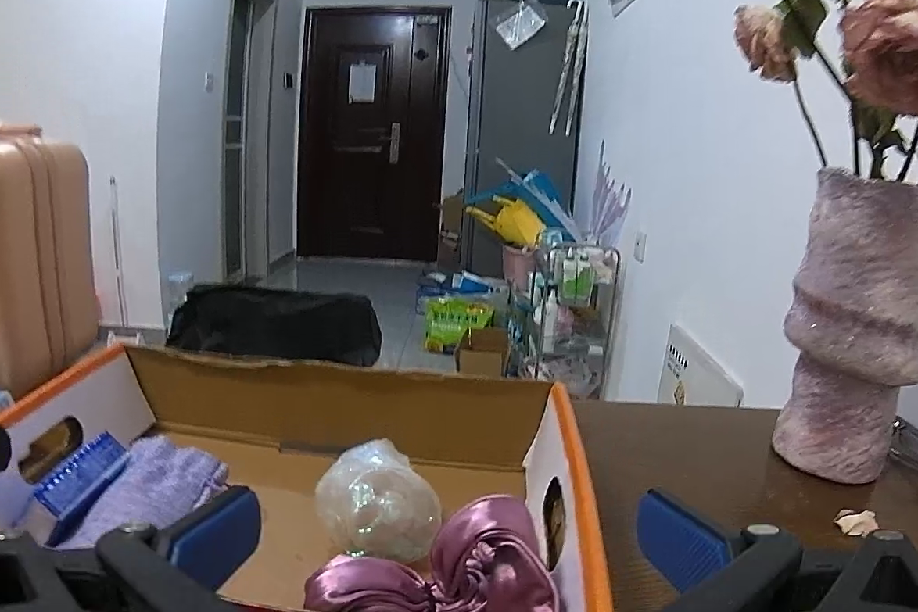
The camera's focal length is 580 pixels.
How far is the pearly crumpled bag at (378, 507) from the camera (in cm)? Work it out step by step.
True size: about 5.9 cm
Opposite edges: (327, 532), (430, 483)
Size in the image = sqrt((430 - 327)^2 + (532 - 483)^2) = 114 px
Depth = focal length * true size / size in the image = 580 * 5.9 / 114 = 30.0 cm
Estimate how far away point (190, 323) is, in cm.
123.9
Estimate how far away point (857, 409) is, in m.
0.376
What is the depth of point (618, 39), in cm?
193.9
